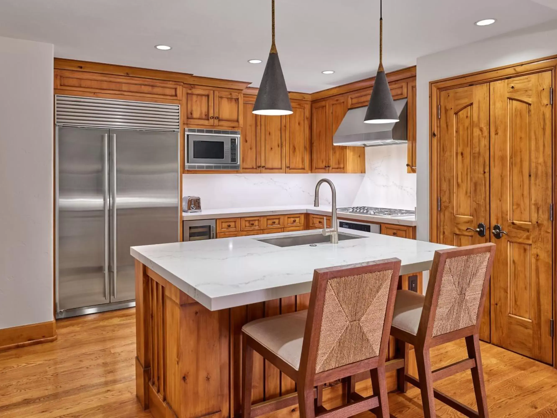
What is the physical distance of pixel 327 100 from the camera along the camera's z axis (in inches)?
207

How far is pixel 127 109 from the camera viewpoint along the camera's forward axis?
406 centimetres

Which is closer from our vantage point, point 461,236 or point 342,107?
point 461,236

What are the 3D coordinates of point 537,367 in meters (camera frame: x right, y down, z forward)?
(1.75, 1.07, 3.02)

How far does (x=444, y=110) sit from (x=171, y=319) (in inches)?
110

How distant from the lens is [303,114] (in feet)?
18.1

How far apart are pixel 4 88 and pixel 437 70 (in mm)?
3395

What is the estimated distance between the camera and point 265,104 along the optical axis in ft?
6.82

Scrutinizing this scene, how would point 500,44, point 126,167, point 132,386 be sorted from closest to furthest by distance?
1. point 132,386
2. point 500,44
3. point 126,167

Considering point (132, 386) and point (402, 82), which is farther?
point (402, 82)

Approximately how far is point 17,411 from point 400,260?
87.1 inches

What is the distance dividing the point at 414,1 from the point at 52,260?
320 cm

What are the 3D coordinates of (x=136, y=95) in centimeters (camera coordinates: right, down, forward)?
(-134, -107, 412)

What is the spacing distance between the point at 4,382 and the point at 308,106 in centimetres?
426

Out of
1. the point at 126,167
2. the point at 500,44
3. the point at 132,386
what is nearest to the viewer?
the point at 132,386

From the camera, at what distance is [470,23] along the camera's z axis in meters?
2.95

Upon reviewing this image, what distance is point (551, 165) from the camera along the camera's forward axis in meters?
2.98

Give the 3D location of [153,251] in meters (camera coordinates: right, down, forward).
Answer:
(-0.68, 0.24, 2.39)

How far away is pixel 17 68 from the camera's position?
324cm

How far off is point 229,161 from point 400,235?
2.01 meters

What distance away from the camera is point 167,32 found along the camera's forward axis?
10.1 feet

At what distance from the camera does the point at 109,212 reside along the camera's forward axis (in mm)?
3994

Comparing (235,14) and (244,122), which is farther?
(244,122)
